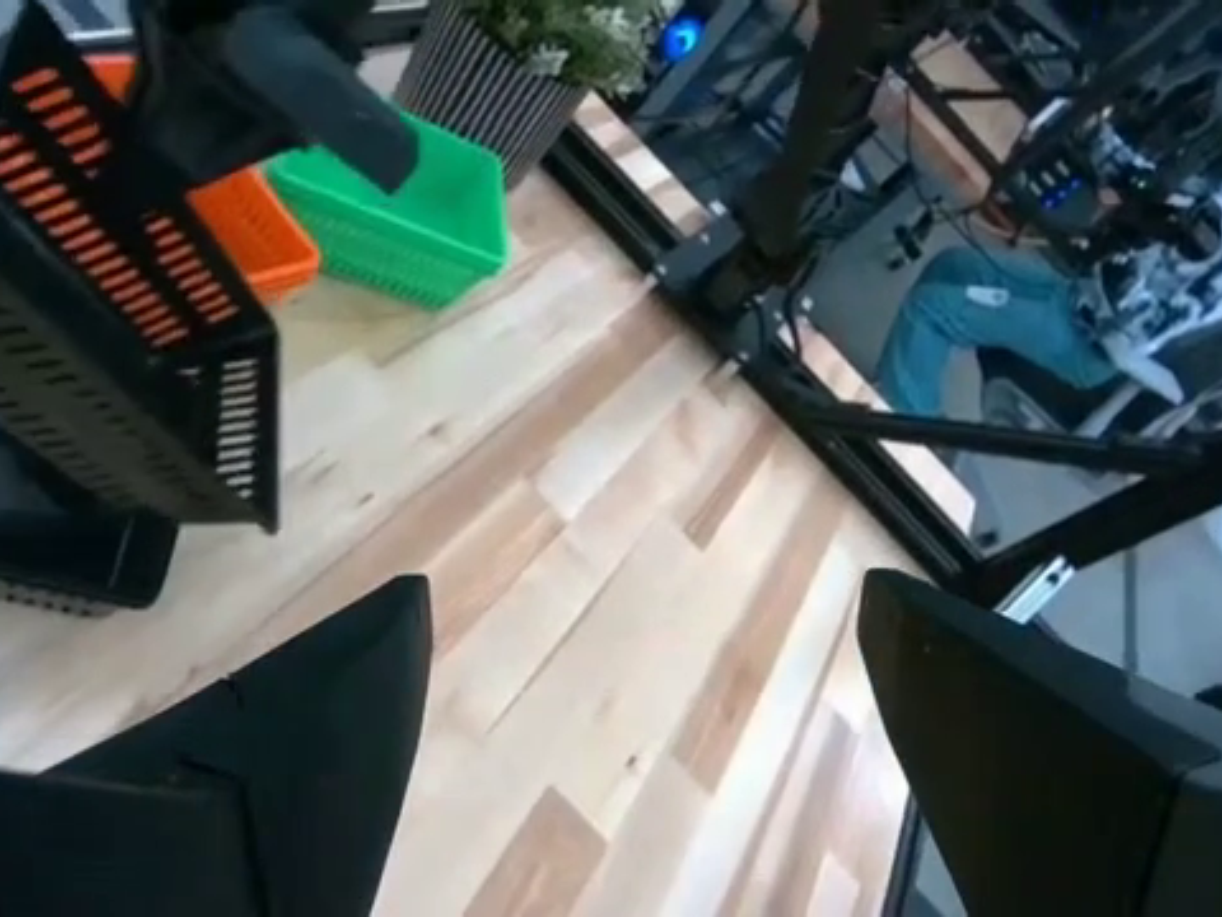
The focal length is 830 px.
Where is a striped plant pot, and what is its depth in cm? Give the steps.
Location: (469, 87)
Endpoints: (415, 46), (551, 141)
Size in pixels = sqrt((551 - 415)^2 + (141 - 46)^2) = 166 px
Actual size ≈ 12.7 cm
Distance = focal length * actual size / size in pixels = 830 * 12.7 / 166 = 63.5 cm
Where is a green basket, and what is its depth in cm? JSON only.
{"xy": [413, 243], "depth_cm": 51.7}
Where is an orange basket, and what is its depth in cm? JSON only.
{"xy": [238, 205], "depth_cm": 46.6}
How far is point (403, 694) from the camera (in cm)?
9.2
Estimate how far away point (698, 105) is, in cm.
268.2
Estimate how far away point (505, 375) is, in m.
0.599
